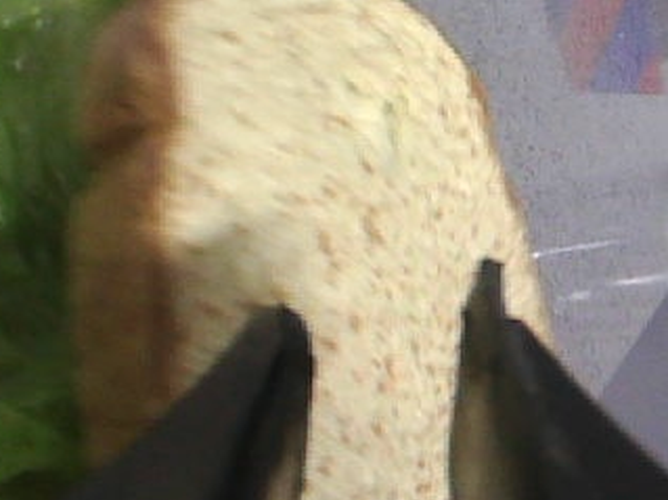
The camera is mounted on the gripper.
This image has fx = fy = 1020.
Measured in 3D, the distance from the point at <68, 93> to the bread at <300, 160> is 1.5 in.
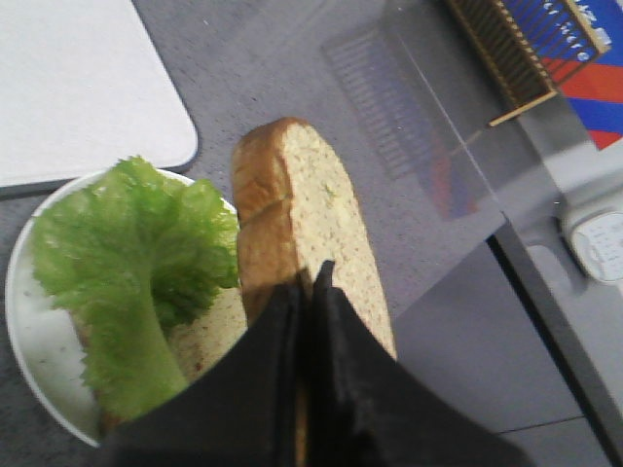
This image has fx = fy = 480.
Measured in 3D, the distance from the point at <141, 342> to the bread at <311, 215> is 5.9 in.
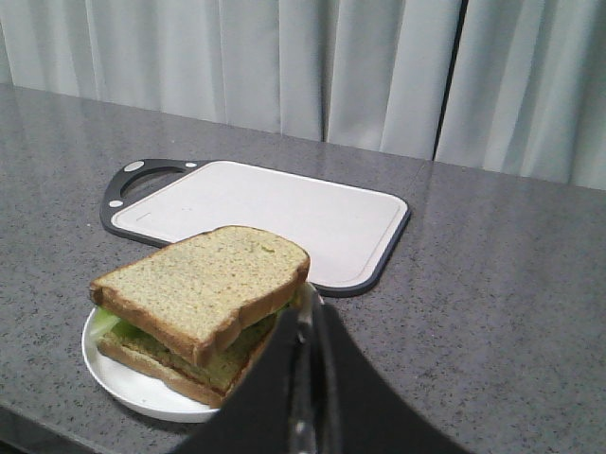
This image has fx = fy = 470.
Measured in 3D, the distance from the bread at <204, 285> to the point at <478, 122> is 22.2 in.
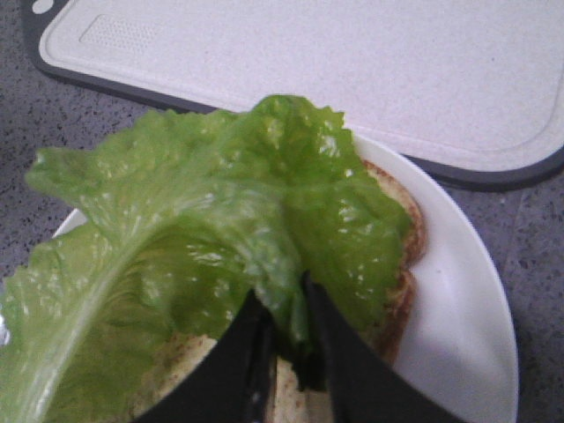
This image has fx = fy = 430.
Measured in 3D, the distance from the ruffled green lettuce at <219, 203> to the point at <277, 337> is 1.6 in.
